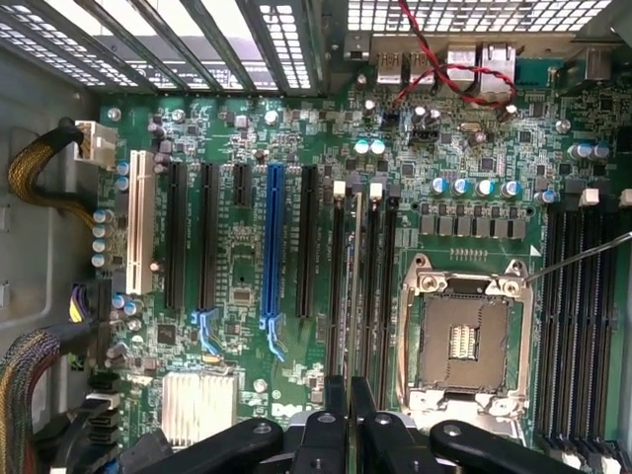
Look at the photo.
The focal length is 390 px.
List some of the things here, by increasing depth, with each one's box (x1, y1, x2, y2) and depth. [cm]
braided power cable: [8, 125, 93, 227], 17.7 cm
green motherboard: [100, 60, 632, 447], 22.8 cm
silver heatsink: [161, 372, 238, 448], 23.6 cm

